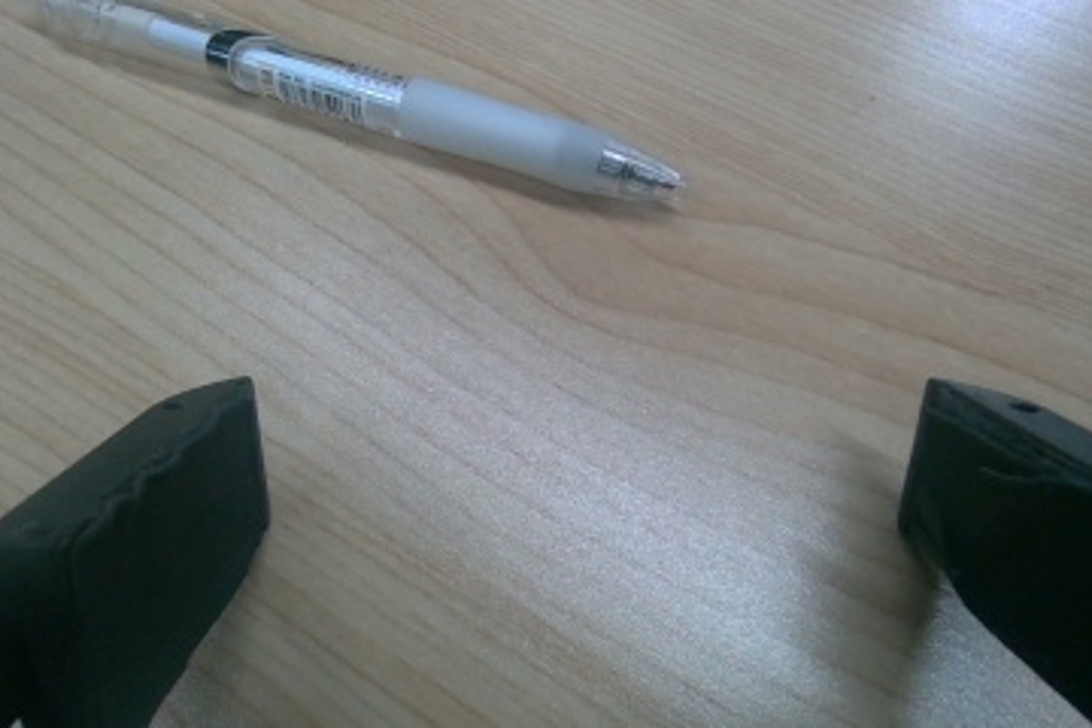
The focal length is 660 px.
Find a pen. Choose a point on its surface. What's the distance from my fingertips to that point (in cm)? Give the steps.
Where the fingertips would meet: pixel (575, 401), depth ≈ 11.2 cm
Pen: pixel (432, 113), depth ≈ 12.2 cm
Ahead = object depth - fingertip depth = 12.2 - 11.2 = 1.0 cm
Right of the fingertips ≈ -2.6 cm
Down from the fingertips ≈ -5.3 cm
Straight-line distance = √(ahead² + right² + down²) = √(1.0² + (-2.6)² + (-5.3)²) = 6.0 cm
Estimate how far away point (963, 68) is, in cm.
13.9
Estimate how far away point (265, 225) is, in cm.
12.2
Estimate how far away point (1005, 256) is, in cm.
11.8
